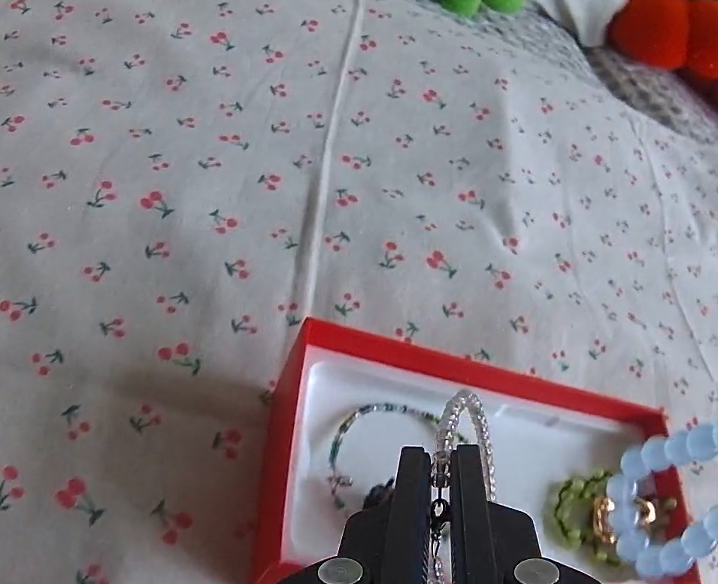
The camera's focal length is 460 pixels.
* **pixel (595, 199) / the cherry-print bed located at (146, 180) distance:** 0.334 metres.
* **3D distance between pixel (556, 363) and the red box located at (285, 451):** 0.185 metres.
* **extra camera distance pixel (156, 208) compared to the red box located at (285, 451):** 0.092 metres.
* **depth reading for the cherry-print bed located at (146, 180):** 0.277 metres.
